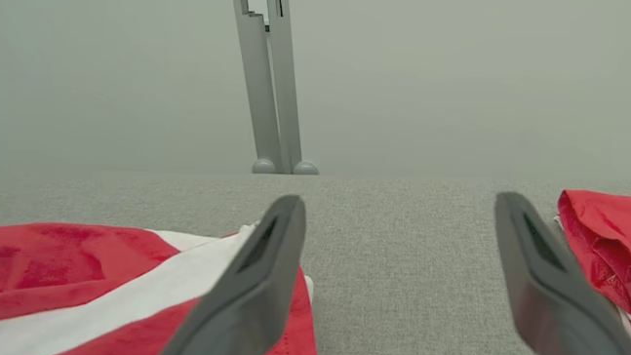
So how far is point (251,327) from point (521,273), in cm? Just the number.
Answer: 4.8
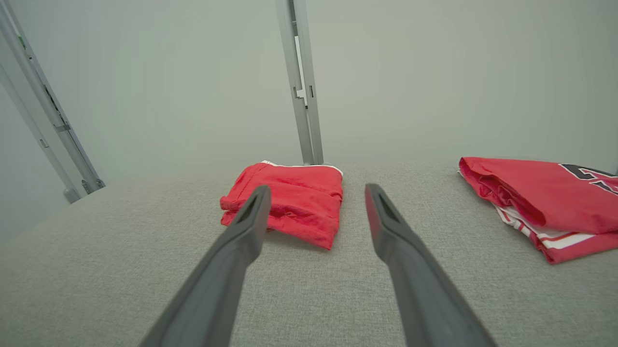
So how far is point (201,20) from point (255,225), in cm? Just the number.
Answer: 84.0
